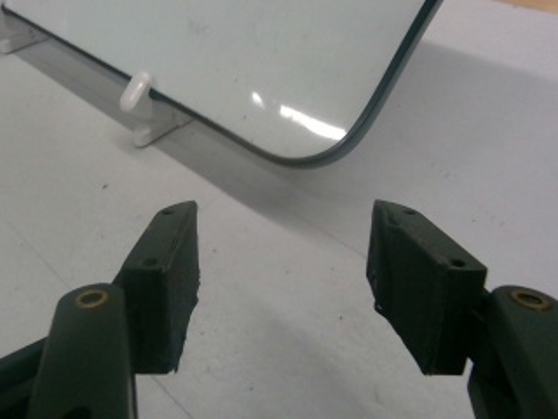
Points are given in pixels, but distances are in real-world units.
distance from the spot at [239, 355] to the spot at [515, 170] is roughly 0.170 meters
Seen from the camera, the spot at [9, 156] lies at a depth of 0.204 meters.
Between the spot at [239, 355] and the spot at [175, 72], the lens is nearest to the spot at [239, 355].
